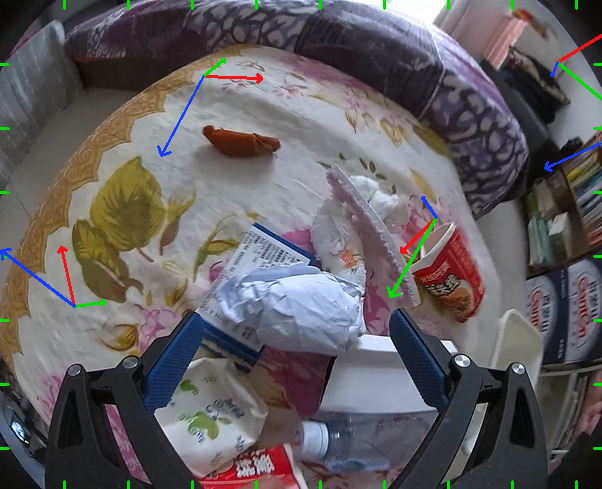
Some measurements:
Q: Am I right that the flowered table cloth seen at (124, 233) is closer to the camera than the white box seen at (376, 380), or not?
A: No.
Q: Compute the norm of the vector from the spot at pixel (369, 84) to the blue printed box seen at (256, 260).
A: 36.8 centimetres.
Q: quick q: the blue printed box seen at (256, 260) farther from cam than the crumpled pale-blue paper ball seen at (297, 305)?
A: Yes.
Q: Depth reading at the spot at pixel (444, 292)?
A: 18.3 centimetres.
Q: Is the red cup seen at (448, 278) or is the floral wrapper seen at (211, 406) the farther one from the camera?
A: The red cup.
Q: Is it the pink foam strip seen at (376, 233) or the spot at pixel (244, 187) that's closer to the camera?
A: The pink foam strip seen at (376, 233).
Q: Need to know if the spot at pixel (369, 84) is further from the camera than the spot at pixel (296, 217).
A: Yes.
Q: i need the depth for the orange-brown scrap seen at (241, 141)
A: 19.9 centimetres.
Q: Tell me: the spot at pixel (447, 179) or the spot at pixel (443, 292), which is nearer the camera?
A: The spot at pixel (443, 292).
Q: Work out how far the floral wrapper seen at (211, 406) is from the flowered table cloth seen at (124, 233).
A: 16.3 centimetres.
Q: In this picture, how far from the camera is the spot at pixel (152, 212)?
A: 18.0 centimetres.
